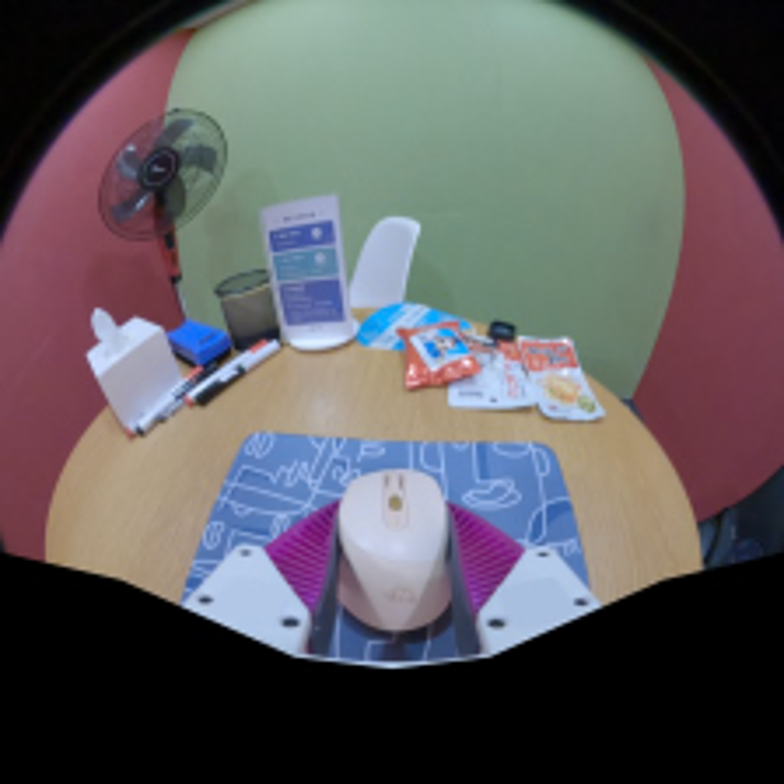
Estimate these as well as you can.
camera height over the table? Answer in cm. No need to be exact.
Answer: It's 22 cm up.
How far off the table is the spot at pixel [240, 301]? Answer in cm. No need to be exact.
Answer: Its height is 8 cm.
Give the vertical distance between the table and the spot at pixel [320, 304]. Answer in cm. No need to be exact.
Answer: It's 6 cm up.
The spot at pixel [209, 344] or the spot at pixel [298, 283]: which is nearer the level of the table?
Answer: It's the spot at pixel [209, 344].
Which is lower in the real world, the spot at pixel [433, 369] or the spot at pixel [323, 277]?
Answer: It's the spot at pixel [433, 369].
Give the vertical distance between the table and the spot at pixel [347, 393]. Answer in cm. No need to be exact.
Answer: It's 0 cm up.
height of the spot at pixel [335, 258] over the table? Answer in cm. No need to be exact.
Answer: It's 12 cm up.
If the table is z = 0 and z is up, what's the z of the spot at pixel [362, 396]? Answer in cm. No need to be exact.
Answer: It's 0 cm up.
